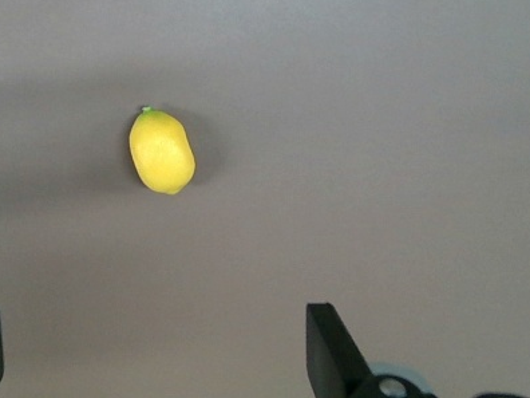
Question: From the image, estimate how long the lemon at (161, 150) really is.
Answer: approximately 3.6 in

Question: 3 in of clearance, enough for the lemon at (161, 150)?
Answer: yes

